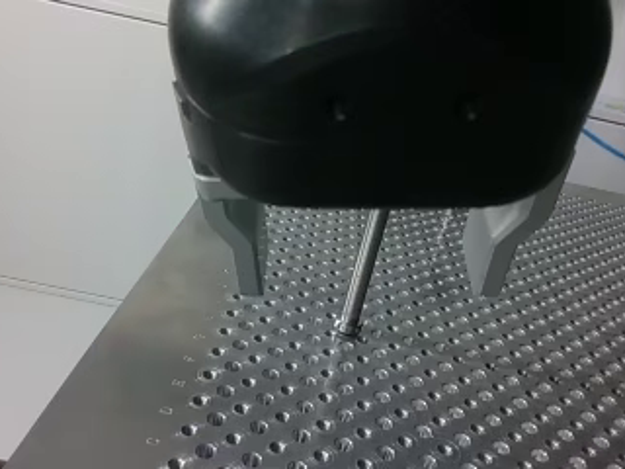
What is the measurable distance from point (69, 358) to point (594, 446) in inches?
46.94

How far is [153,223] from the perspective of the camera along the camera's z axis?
1389mm

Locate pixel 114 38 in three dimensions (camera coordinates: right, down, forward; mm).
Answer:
(-397, -393, 1216)

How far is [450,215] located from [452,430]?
1.054ft

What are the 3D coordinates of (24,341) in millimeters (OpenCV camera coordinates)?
(-628, 233, 1307)

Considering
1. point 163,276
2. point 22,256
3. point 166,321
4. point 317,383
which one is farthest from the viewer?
point 22,256

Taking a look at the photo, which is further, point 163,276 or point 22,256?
point 22,256

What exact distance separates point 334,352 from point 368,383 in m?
0.029

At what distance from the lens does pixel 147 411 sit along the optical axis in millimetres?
269

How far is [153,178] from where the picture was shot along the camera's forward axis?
134.2cm

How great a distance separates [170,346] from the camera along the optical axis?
31.5cm

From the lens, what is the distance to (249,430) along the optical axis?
0.887ft

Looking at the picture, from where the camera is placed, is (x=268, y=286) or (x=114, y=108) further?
(x=114, y=108)

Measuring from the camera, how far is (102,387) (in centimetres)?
27.8

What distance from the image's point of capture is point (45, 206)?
4.560 ft

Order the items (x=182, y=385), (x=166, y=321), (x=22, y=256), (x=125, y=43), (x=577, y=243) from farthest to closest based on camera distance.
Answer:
(x=22, y=256)
(x=125, y=43)
(x=577, y=243)
(x=166, y=321)
(x=182, y=385)

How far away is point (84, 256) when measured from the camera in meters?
1.437

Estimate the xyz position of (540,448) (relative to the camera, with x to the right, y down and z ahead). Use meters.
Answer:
(0.116, 0.109, 0.299)

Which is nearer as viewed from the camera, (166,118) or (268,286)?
(268,286)

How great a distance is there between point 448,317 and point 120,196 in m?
1.110

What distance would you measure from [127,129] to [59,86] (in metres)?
0.159

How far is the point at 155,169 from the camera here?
133.1 cm

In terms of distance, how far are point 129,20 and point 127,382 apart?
1073 mm
